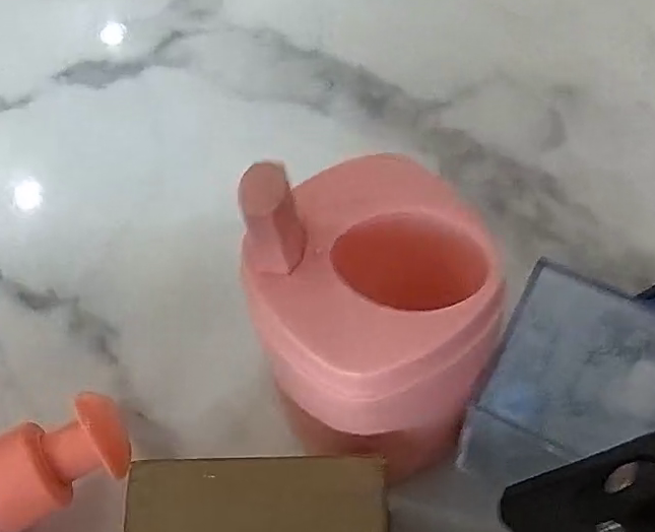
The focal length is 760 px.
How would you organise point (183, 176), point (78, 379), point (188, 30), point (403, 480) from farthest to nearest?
point (188, 30) > point (183, 176) > point (78, 379) > point (403, 480)

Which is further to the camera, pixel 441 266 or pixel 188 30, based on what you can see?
pixel 188 30

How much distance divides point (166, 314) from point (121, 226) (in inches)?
1.58

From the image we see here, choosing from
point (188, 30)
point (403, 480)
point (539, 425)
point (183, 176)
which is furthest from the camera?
point (188, 30)

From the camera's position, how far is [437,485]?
0.20 m

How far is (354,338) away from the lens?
144 millimetres

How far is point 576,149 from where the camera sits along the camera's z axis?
25.4cm

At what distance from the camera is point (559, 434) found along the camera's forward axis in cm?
15.5

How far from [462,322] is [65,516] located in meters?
0.13

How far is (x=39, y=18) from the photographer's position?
32.2 cm

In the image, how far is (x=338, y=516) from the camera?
0.490ft

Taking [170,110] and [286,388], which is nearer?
[286,388]

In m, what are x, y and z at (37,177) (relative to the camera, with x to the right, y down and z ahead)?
(-0.106, -0.036, 0.268)

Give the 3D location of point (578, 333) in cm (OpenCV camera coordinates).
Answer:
(5.8, 1.4, 16.7)

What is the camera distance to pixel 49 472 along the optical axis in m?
0.17

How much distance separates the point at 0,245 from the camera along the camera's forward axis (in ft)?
0.83

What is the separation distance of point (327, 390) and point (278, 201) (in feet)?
0.12

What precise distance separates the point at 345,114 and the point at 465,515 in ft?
0.48

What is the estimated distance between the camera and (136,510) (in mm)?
153

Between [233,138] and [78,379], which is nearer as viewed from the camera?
[78,379]

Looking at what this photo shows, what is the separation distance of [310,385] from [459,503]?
2.79 inches

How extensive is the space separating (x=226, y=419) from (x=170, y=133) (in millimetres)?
114

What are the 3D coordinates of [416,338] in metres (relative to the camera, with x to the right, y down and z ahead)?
(0.017, 0.013, 0.143)
